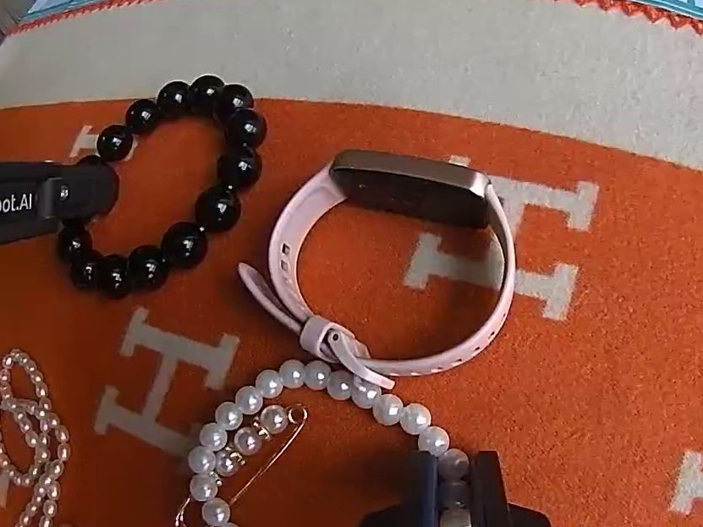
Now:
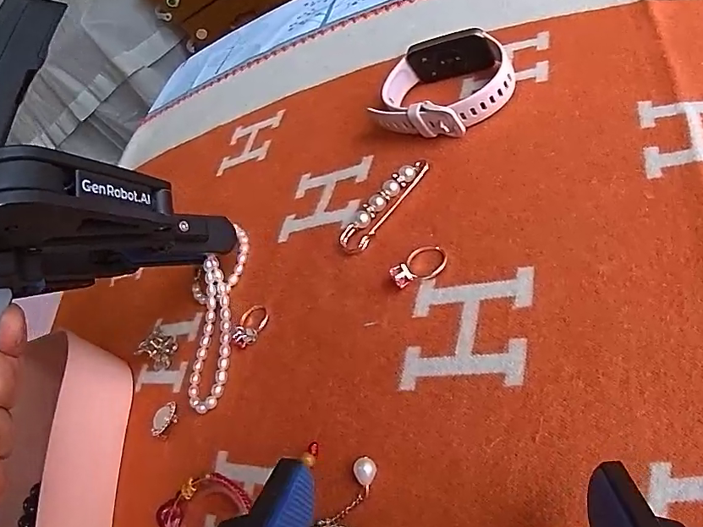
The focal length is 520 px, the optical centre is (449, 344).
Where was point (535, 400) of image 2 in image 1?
out of view
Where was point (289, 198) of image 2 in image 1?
[114, 347]
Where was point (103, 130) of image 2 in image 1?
out of view
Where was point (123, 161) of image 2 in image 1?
out of view
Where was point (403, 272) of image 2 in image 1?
out of view
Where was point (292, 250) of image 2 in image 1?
[111, 463]
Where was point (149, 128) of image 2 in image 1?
[15, 45]
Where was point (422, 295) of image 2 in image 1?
out of view
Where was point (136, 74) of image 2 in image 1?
out of view
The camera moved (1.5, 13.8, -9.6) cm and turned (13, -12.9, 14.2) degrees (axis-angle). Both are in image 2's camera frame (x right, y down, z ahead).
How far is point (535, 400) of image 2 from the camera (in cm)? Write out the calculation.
Match in image 1: out of view, so can't triangulate
Estimated depth ≈ 16.4 cm
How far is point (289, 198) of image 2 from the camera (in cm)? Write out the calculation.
Match in image 1: (114, 347)
Lens distortion: too large to triangulate
Estimated depth ≈ 26.1 cm
